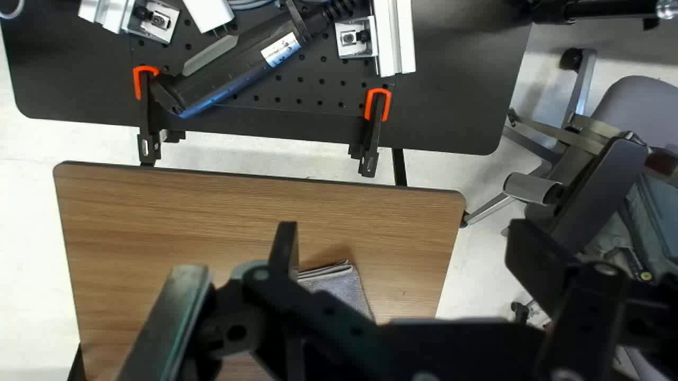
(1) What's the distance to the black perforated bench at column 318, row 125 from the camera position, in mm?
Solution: The black perforated bench at column 318, row 125 sits about 565 millimeters away.
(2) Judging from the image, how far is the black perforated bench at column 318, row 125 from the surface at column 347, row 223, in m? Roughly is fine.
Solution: I'd say 0.17 meters.
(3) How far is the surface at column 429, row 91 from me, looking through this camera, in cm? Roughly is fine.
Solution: Depth: 56 centimeters.
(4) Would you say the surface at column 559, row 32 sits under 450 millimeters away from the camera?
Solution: No
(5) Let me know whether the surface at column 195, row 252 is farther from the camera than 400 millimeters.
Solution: Yes
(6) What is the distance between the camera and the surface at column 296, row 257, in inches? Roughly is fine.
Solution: Its depth is about 6 inches.
